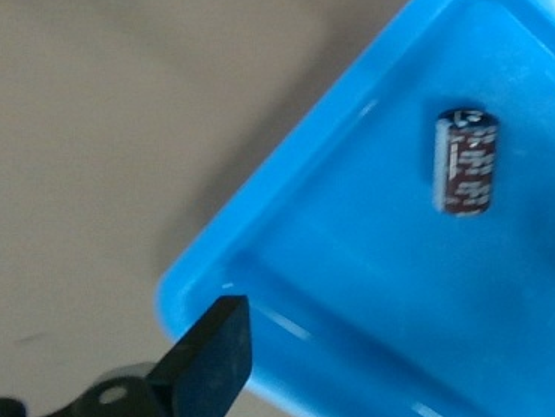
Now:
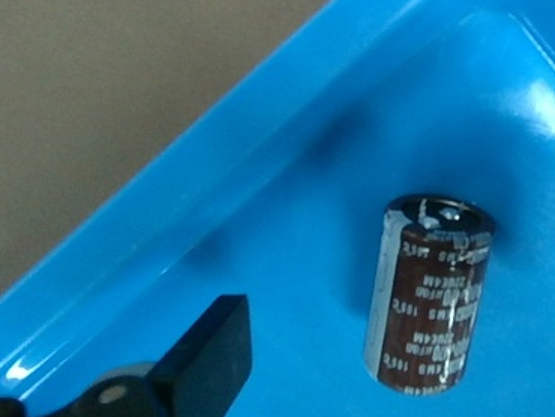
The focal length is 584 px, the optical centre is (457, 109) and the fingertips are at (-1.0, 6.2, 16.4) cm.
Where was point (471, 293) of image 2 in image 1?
[489, 158]
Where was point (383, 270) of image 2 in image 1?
[438, 152]
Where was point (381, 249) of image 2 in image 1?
[436, 140]
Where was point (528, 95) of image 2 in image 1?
[511, 45]
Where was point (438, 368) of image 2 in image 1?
[474, 201]
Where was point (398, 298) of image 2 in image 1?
[448, 165]
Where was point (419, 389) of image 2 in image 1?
[465, 213]
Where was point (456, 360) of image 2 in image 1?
[484, 196]
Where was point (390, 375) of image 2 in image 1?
[448, 207]
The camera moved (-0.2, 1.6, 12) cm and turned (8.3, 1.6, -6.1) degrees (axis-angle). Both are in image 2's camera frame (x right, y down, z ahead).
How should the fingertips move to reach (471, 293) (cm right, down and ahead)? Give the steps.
Match in image 1: (489, 158)
Lens distortion: small
With the camera's turn undone = (489, 158) rotated by (-8.3, -1.6, 6.1) degrees = (463, 247)
Shift in y = 247 − 293 = -46 px
Pixels from centre = 247 − 109 = 138 px
Depth = (focal length × move down − pixels from centre × move ahead) ÷ shift = (584 × 1.6 − 138 × 12) ÷ (-46) = (934.4 − 1656) ÷ (-46) = -721.6 ÷ (-46) = 15.7 cm
Right of the camera = (x − centre x) × depth ÷ focal length = (471 − 457) × 15.7 ÷ 584 = 0.4 cm
Down from the camera = (y − centre y) × depth ÷ focal length = (293 − 109) × 15.7 ÷ 584 = 4.9 cm
Offset = (right, down, depth) − fingertips = (0.4, 4.9, 15.7) − (-1.0, 6.2, 16.4) = (1.4, -1.3, -0.7) cm
Between the fingers? maybe
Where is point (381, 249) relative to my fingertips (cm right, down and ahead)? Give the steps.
Match in image 1: (436, 140)
Lens distortion: small, but the point shifts too little to triangulate reliably
Depth ≈ 15.2 cm
Right of the camera = (x − centre x) × depth ÷ focal length = (381 − 457) × 15.2 ÷ 584 = -2.0 cm
Down from the camera = (y − centre y) × depth ÷ focal length = (249 − 109) × 15.2 ÷ 584 = 3.6 cm
Offset = (right, down, depth) − fingertips = (-2.0, 3.6, 15.2) − (-1.0, 6.2, 16.4) = (-1.0, -2.6, -1.2) cm
Between the fingers? no
